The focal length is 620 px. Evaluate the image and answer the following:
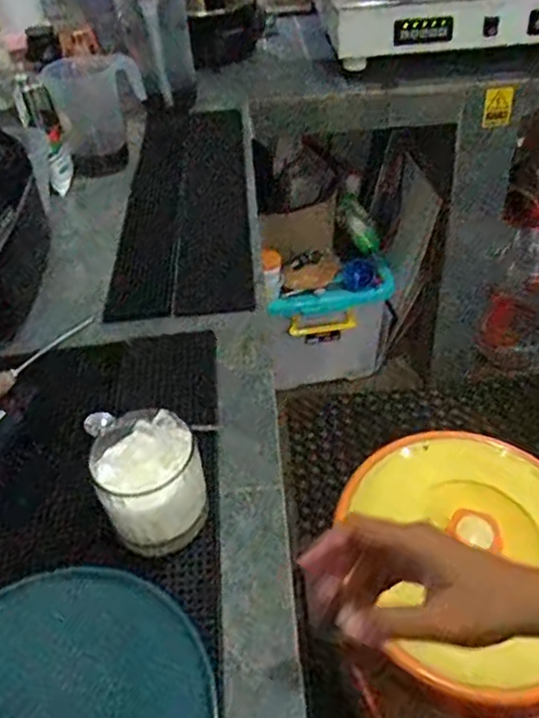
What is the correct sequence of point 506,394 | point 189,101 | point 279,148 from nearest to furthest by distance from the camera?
point 189,101
point 279,148
point 506,394

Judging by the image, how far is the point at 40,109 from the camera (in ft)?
3.276

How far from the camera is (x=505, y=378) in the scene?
187.1 cm

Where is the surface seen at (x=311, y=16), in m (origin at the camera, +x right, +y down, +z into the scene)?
(0.117, -0.949, 1.626)

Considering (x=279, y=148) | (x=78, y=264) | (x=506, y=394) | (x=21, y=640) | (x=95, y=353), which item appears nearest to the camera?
(x=21, y=640)

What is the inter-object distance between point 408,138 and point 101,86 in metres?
0.743

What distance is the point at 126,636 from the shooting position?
45.1 cm

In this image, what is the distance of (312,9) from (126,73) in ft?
2.691

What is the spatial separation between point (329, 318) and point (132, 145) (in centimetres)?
84.8

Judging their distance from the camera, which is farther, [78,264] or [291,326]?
[291,326]

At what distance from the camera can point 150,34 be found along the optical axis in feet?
3.553

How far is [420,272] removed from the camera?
175.7 cm

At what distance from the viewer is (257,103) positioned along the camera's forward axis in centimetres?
154.3

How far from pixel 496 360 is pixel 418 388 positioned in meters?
0.258

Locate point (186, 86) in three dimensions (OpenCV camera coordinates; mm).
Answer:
(-163, -531, 1168)

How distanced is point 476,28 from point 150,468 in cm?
118.2

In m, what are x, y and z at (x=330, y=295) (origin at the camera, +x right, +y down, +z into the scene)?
(0.176, -0.183, 1.753)

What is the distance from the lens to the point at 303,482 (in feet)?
5.686

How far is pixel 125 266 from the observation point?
2.686 ft

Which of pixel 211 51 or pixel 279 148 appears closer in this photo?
pixel 211 51

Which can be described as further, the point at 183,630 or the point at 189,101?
the point at 189,101

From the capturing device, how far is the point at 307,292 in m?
1.745

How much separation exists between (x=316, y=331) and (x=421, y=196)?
48.6 centimetres
